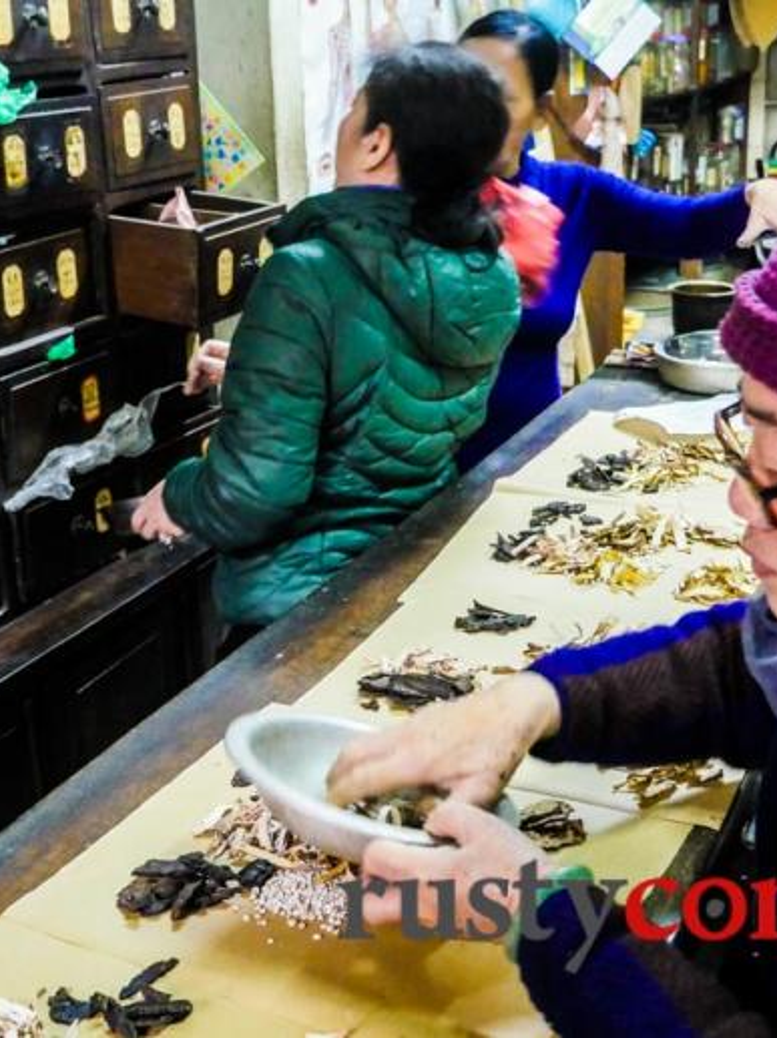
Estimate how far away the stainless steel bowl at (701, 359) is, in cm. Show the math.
Edges: (654, 366), (738, 367)
True size ~ 18.6 cm
Size in the image = sqrt((738 - 654)**2 + (367 - 366)**2) = 84 px
Focal length ~ 1410 px
Depth = focal length * true size / size in the image = 1410 * 18.6 / 84 = 312.2 cm
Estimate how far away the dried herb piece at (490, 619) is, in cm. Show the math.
Edges: (456, 617), (536, 619)
True size ~ 11.2 cm
Size in the image = sqrt((536 - 456)**2 + (619 - 617)**2) = 80 px
Depth = focal length * true size / size in the image = 1410 * 11.2 / 80 = 197.4 cm
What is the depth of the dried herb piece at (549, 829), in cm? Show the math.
Edges: (519, 826), (585, 826)
True size ~ 7.0 cm
Size in the image = 585 - 519 = 66 px
Depth = focal length * true size / size in the image = 1410 * 7.0 / 66 = 149.5 cm
